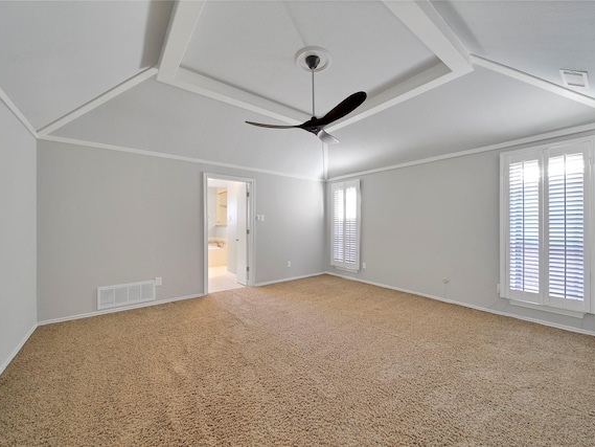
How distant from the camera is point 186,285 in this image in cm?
453

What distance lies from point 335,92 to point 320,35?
39.5 inches

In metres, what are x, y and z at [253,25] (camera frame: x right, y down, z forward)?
(-0.36, -1.62, 2.20)

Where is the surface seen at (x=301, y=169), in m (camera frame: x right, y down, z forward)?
(0.10, -1.18, 5.74)

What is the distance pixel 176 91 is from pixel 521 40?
3422 mm

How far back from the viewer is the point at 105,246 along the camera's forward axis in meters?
3.83

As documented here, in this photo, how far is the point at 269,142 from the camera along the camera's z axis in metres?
4.72

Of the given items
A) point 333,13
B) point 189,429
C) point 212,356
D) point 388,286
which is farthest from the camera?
point 388,286

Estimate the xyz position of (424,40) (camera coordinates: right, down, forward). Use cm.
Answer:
(105, -151, 215)

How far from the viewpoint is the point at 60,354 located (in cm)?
269

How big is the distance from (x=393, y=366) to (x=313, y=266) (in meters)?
3.95

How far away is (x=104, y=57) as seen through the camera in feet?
7.58

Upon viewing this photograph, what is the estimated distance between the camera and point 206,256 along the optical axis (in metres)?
4.69

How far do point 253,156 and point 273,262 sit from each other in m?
2.19

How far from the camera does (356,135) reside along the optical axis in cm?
447

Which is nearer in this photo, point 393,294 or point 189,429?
point 189,429

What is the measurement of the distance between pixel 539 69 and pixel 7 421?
484cm

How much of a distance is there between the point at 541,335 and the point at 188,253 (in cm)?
498

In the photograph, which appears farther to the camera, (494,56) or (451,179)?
(451,179)

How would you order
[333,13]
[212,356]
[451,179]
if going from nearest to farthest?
[333,13] < [212,356] < [451,179]

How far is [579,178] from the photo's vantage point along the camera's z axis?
294 centimetres

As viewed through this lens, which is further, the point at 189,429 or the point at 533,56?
the point at 533,56

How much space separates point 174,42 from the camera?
2.28m
